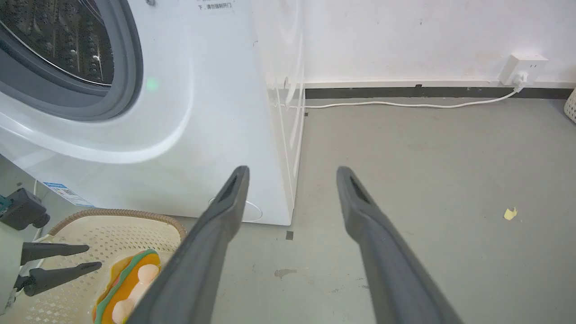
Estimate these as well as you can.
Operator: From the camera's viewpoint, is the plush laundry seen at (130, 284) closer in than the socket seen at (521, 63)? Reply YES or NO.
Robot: YES
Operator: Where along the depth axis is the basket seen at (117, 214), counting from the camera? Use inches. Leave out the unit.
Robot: 16.4
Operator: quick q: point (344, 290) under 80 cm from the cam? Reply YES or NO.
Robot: YES
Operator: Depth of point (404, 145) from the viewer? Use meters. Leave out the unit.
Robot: 0.648
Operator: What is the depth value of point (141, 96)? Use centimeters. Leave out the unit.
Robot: 29.4
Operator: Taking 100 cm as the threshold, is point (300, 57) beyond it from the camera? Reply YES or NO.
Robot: NO
